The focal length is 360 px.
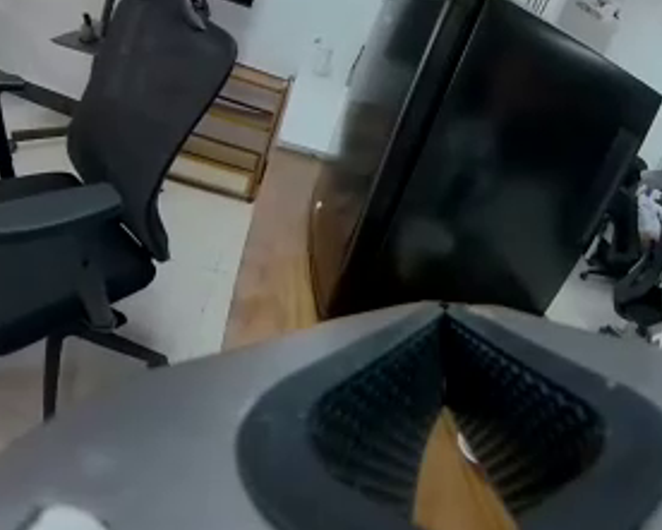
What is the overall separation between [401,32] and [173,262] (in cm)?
139.2

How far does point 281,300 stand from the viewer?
1.835 ft

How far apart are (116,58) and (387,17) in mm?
749

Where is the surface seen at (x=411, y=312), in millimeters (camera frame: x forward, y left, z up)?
(109, -23, -15)

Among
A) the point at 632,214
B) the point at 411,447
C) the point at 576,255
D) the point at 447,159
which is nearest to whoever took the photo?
the point at 411,447

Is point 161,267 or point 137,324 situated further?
point 161,267

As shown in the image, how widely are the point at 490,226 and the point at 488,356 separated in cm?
38.9

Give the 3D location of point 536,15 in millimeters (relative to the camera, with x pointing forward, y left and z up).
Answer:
(270, -207, 250)

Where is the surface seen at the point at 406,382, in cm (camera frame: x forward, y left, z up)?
(10.3, -2.0, -3.3)

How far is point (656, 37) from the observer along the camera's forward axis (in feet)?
4.91

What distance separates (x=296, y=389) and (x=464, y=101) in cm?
34.6

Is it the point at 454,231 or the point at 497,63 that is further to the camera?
the point at 454,231

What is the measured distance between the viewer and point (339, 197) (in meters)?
0.52

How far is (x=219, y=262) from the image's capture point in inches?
63.62

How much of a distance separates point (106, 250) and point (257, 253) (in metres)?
0.49

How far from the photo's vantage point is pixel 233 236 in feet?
5.81

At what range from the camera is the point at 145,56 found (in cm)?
74.9

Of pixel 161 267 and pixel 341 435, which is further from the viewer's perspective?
pixel 161 267

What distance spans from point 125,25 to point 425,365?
1.06 meters

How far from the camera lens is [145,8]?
0.72 m

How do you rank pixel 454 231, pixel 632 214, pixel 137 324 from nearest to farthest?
1. pixel 454 231
2. pixel 137 324
3. pixel 632 214

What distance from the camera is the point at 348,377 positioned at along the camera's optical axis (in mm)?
84

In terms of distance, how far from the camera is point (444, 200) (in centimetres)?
40.8
